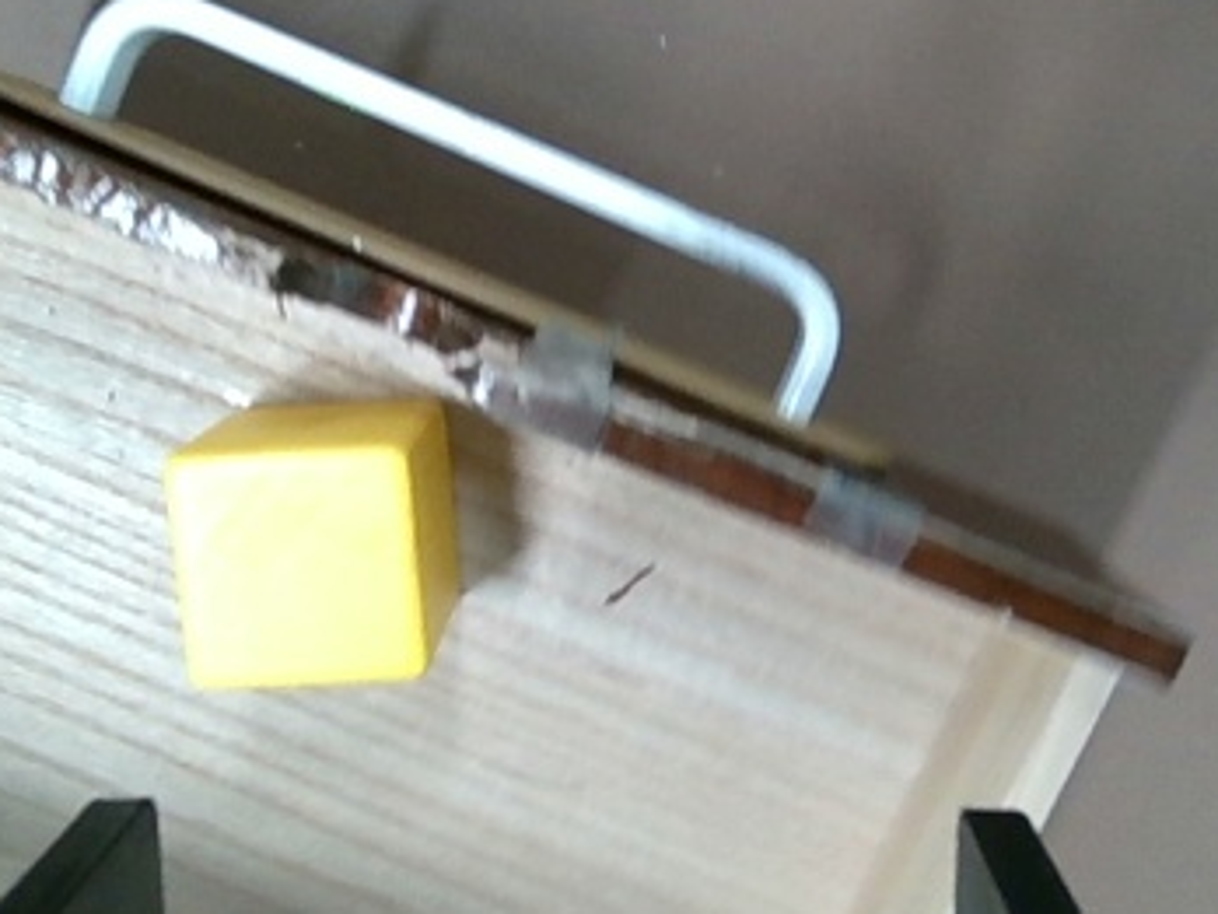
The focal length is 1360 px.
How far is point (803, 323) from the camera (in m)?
0.279
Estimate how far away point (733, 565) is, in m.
0.322
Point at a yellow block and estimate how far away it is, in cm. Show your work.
Pixel: (313, 516)
Endpoints: (305, 408), (320, 685)
Size in the image = √((320 − 305)² + (685 − 408)²) = 277 px
Actual size ≈ 5.9 cm
Depth = focal length × actual size ÷ size in the image = 1360 × 5.9 ÷ 277 = 29.0 cm
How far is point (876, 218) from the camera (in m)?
0.418
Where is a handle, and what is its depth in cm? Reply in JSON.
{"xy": [134, 19], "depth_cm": 27.2}
